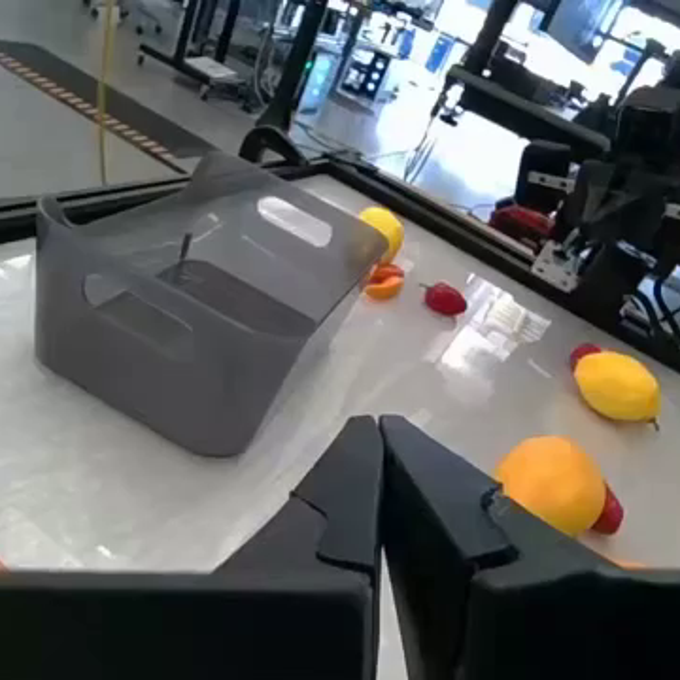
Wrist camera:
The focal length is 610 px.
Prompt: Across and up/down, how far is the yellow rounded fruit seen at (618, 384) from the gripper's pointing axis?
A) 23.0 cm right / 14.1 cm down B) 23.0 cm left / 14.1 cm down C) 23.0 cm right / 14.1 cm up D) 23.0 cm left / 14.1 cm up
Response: A

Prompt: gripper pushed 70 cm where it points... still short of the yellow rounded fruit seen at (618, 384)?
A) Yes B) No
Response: B

